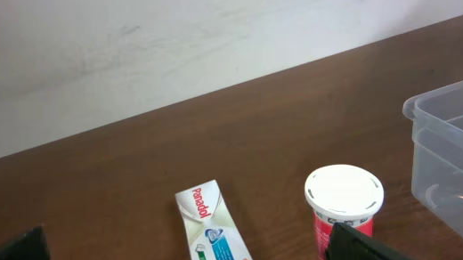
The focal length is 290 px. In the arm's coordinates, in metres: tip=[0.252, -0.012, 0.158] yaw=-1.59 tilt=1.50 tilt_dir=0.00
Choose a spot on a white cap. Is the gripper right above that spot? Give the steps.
White cap: at (343, 187)
Going straight down, the gripper lands: below the image
Offset right in the image ≈ 0.070 m
Offset up in the image ≈ 0.047 m
Image right, in the arm's axes = (cos(yaw), sin(yaw)) = (cos(-1.59), sin(-1.59)) = (-0.019, -1.000)
Image up, in the arm's axes = (-sin(yaw), cos(yaw)) = (1.000, -0.019)
Move = offset right × image right + offset up × image up = 0.070 × (-0.019, -1.000) + 0.047 × (1.000, -0.019) = (0.046, -0.071) m
Target = tip + move = (0.252, -0.012) + (0.046, -0.071) = (0.298, -0.083) m
Length of the move = √(0.046² + (-0.071)²) = 0.085 m
Lined up (within 0.02 m)? 0.085 ≥ 0.02, so no
